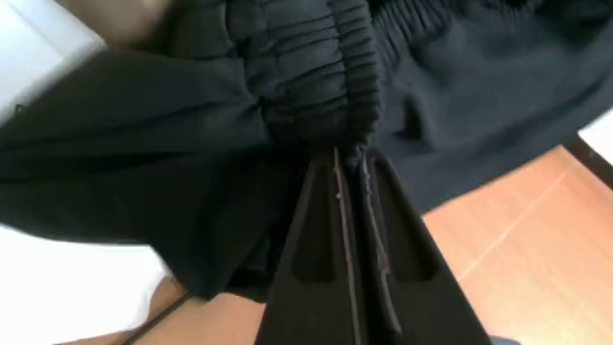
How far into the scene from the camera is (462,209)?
54.20 inches

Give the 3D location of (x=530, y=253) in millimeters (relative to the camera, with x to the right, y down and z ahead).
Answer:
(748, 271, 1326)

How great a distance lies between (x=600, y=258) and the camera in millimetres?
1316

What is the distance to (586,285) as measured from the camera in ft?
4.22

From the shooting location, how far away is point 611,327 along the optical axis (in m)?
1.24

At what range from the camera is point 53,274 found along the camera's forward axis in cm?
51.8

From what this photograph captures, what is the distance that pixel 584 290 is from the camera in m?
1.28

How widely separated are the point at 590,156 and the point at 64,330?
1.61m

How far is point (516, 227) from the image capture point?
135.8 centimetres

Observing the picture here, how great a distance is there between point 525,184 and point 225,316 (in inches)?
43.73

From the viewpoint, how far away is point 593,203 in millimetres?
1385

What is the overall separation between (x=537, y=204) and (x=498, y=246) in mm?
219

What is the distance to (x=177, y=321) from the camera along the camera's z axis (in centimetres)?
122.1

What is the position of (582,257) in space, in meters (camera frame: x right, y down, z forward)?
(0.925, 0.284, 1.319)

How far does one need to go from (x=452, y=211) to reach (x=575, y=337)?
1.751 ft

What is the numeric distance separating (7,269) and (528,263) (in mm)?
1387

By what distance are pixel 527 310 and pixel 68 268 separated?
1288mm

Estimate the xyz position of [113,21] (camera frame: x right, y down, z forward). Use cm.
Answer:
(-31.8, -25.0, 67.6)
